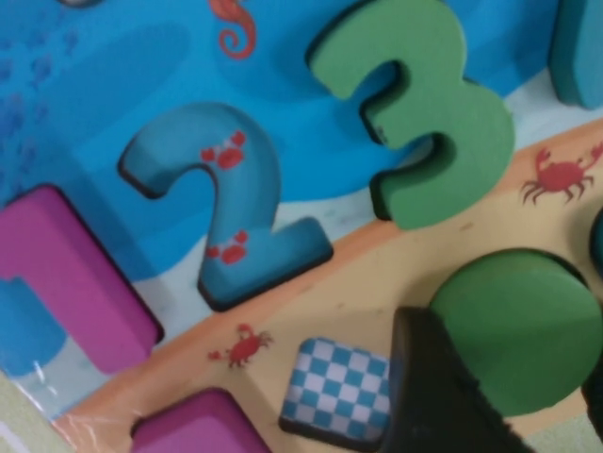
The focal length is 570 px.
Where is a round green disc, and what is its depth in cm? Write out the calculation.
Pixel: (522, 320)
Edges: (484, 257), (569, 393)
Size in pixels = √((569 - 484)² + (393 - 257)²) = 160 px
Real size ≈ 3.3 cm
Distance = focal length × real size / size in pixels = 570 × 3.3 / 160 = 11.8 cm
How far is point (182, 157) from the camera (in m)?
0.103
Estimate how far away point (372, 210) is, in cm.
10.7
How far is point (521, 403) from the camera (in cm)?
11.5
